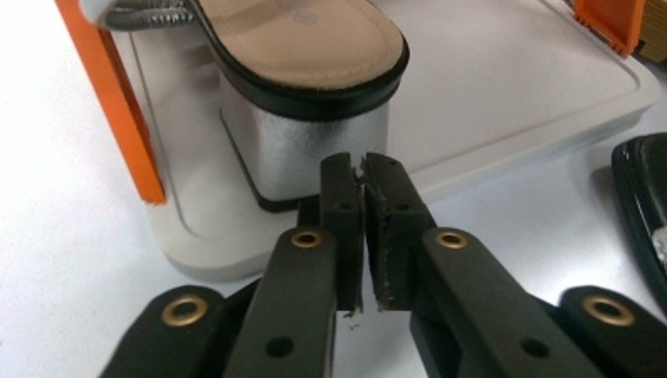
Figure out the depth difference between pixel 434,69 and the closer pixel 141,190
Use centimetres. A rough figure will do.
~6 centimeters
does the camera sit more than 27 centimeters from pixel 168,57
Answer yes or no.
no
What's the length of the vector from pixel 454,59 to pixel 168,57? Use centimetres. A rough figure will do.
~13 centimeters
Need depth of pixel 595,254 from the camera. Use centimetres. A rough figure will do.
~14 centimeters
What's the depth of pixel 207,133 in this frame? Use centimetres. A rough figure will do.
~14 centimeters
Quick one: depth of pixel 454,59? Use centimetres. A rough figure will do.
~18 centimeters
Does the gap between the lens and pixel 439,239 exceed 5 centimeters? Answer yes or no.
yes
